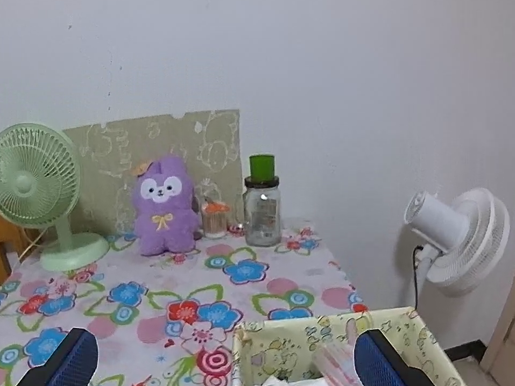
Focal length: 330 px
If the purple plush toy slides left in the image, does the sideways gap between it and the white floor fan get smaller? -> no
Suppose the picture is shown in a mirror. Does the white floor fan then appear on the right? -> no
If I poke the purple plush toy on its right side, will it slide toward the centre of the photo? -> no
